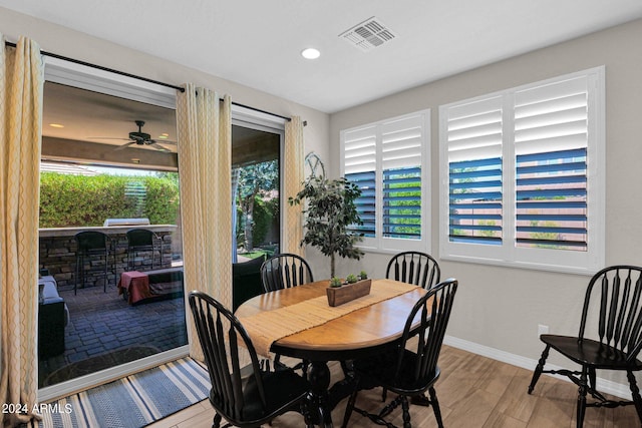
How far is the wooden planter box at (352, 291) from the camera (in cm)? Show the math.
Endpoints: (327, 298), (370, 288)
True size: about 30.2 cm
Size in pixels = sqrt((370 - 327)^2 + (298 - 288)^2) = 44 px
Focal length: about 310 px
Distance = focal length * true size / size in pixels = 310 * 30.2 / 44 = 212.8 cm
